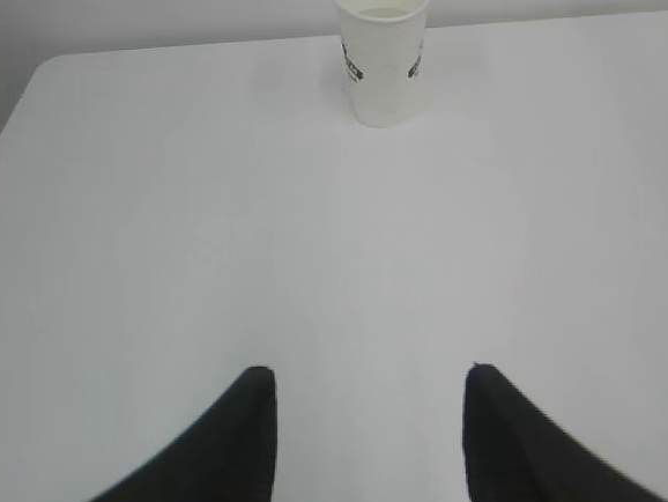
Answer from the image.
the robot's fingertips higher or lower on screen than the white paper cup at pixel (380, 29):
Lower.
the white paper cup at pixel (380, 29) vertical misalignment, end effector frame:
8 cm up.
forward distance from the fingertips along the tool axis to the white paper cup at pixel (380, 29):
37 cm.
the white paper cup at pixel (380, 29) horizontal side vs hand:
Right.
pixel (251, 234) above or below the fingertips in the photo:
Above.
